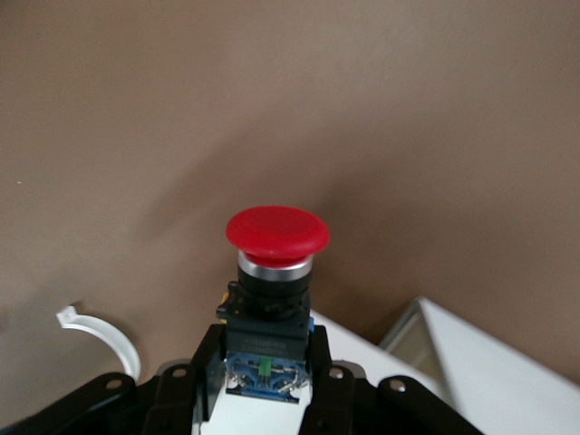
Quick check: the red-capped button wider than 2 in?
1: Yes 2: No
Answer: 2
